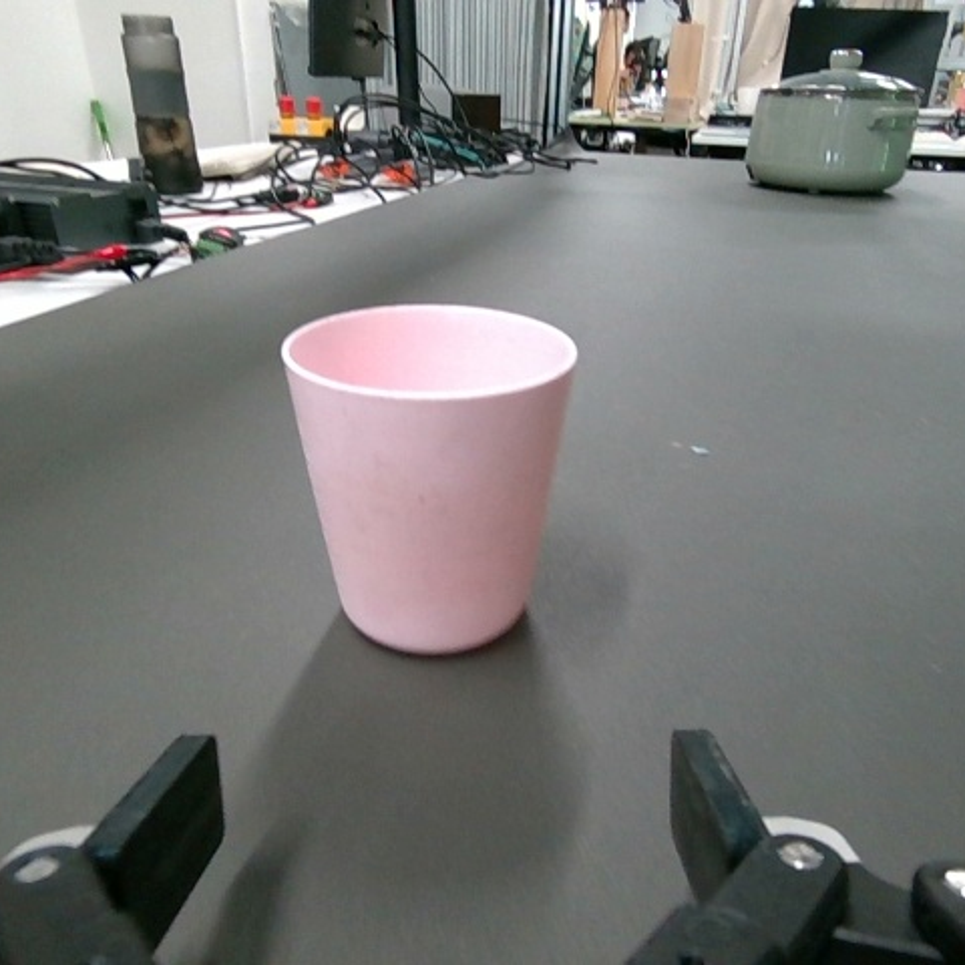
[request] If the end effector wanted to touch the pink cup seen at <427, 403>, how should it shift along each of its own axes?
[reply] 6 millimetres to the left, 81 millimetres up, 16 millimetres forward
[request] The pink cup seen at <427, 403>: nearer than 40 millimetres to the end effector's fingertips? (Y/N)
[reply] N
